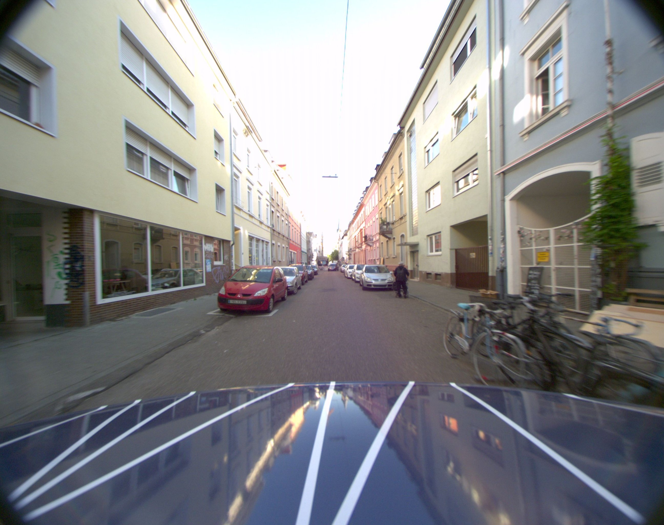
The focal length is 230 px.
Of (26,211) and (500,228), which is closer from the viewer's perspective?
(26,211)

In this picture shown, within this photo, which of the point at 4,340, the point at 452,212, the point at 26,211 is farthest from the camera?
the point at 452,212

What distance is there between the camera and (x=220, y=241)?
12217 millimetres

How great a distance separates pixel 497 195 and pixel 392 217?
47.3ft

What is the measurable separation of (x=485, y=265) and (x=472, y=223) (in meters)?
2.85

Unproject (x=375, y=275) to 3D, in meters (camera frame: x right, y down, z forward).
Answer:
(2.38, 0.59, 13.22)

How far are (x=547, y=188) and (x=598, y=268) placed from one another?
340cm

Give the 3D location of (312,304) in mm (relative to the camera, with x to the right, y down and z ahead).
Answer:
(-862, 1626, 9650)

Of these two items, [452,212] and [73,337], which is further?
[452,212]

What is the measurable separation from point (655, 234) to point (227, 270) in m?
15.0

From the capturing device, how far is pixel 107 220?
6129 mm

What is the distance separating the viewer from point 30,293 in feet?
26.5

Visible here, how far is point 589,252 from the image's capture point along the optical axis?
4948 mm

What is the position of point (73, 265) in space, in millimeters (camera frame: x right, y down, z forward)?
(-6051, 12, 5421)

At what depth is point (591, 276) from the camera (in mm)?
5473

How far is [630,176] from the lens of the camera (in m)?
4.61

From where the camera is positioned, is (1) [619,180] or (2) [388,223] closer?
(1) [619,180]

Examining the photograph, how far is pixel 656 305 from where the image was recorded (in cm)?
429

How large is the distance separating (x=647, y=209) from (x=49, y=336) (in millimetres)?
12725

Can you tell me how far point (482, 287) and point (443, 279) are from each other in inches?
108

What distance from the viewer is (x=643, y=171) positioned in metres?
4.43

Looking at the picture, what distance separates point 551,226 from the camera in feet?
25.7

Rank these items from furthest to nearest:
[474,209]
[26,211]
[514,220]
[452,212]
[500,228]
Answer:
[452,212], [474,209], [500,228], [514,220], [26,211]
